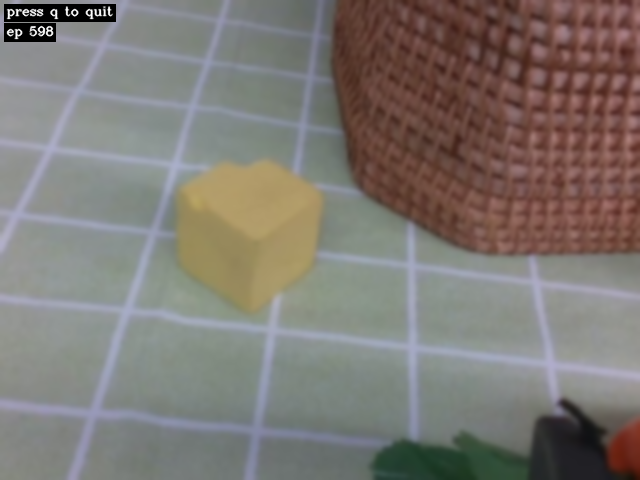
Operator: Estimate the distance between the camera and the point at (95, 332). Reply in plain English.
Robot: That's 25.2 centimetres.
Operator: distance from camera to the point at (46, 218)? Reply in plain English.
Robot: It's roughly 28.6 centimetres from the lens.
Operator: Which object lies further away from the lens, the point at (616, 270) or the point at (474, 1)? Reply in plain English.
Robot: The farther one is the point at (616, 270).
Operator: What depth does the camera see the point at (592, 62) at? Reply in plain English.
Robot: Its depth is about 25.1 centimetres.
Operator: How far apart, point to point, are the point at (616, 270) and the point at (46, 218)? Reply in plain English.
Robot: Looks like 21.3 centimetres.
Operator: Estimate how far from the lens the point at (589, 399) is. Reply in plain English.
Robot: Close to 25.7 centimetres.
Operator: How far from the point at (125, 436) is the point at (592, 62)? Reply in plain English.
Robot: 18.2 centimetres or so.
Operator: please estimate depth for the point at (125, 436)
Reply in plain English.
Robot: It's about 22.7 centimetres away.
